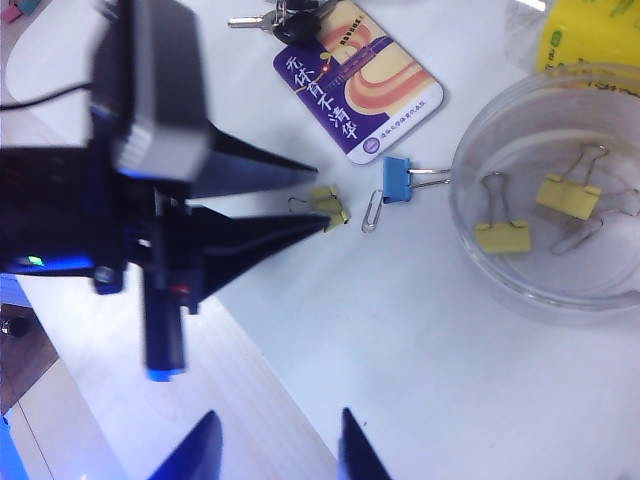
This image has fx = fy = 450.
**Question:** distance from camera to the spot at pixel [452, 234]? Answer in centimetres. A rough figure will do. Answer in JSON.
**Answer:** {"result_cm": 25}

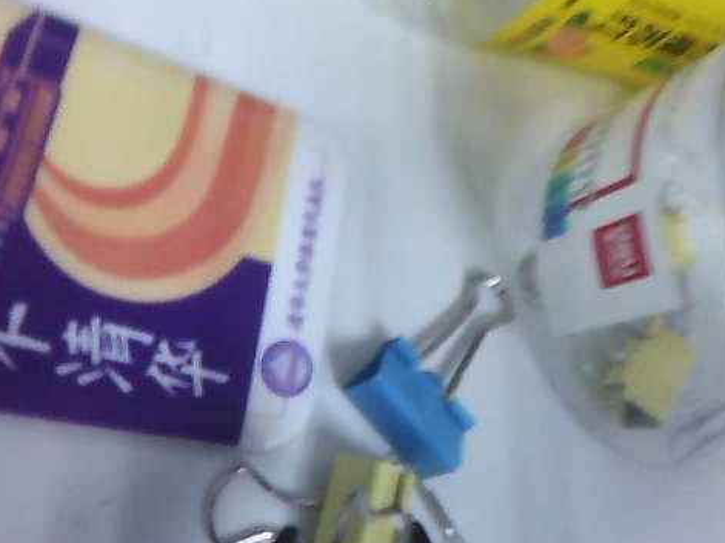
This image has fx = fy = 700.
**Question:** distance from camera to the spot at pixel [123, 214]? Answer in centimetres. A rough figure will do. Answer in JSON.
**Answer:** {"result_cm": 13}

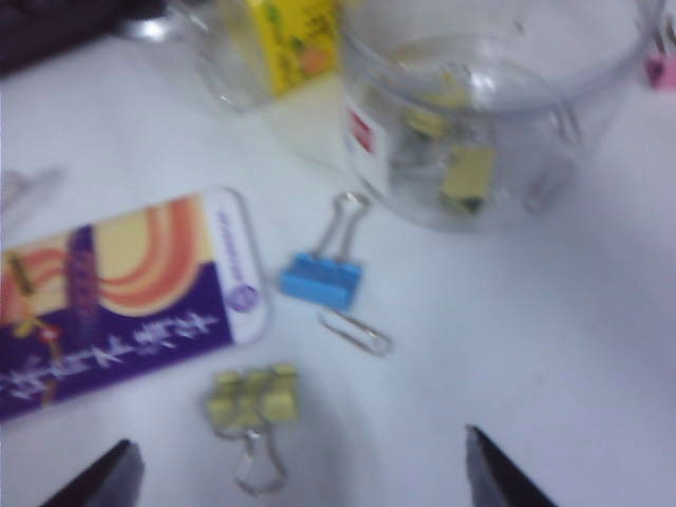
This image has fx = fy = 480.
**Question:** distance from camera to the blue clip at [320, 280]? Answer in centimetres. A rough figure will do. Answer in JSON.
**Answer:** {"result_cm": 16}

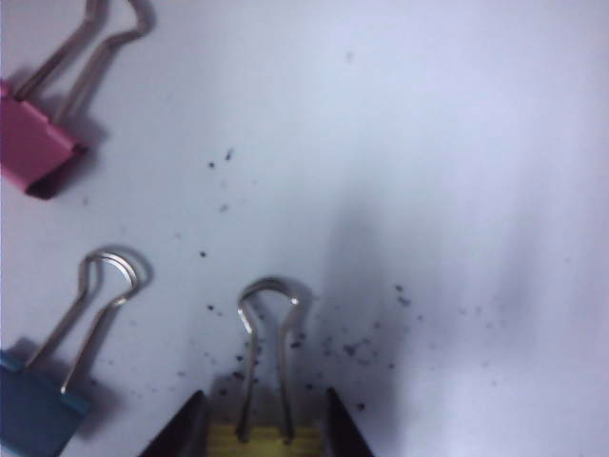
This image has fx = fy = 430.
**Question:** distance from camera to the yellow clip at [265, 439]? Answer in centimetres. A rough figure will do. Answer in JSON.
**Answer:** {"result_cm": 8}

